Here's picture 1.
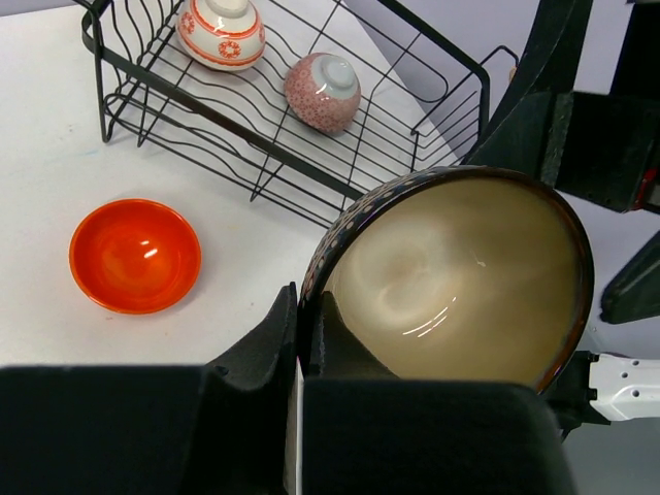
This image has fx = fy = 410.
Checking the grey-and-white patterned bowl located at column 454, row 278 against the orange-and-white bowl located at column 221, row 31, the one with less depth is the grey-and-white patterned bowl.
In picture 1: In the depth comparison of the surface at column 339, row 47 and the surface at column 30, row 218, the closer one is the surface at column 30, row 218.
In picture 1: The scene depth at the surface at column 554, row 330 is 0.159 meters.
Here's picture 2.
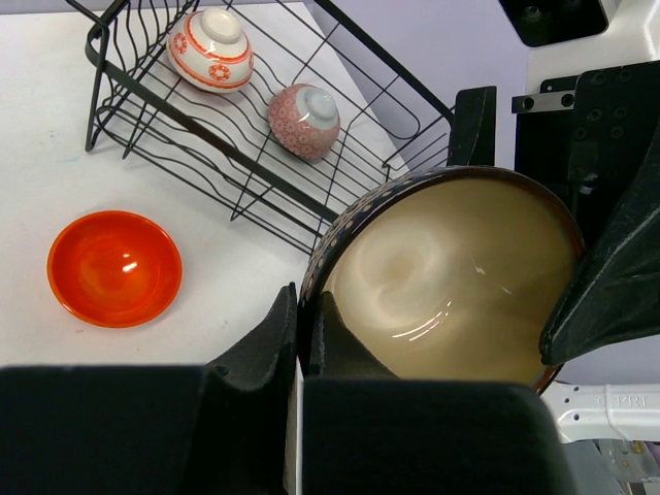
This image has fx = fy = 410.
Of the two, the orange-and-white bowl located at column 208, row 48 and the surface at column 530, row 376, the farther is the orange-and-white bowl located at column 208, row 48.
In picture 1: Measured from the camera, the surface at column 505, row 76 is 0.649 meters away.
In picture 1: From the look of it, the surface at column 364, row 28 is 0.727 meters from the camera.
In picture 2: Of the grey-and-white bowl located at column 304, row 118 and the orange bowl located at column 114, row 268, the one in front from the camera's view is the orange bowl.
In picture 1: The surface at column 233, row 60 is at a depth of 0.499 meters.
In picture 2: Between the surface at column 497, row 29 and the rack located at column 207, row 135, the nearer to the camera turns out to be the rack located at column 207, row 135.
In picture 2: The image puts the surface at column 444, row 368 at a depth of 0.178 meters.
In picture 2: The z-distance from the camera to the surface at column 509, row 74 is 0.637 meters.
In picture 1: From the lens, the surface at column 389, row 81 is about 0.699 meters away.
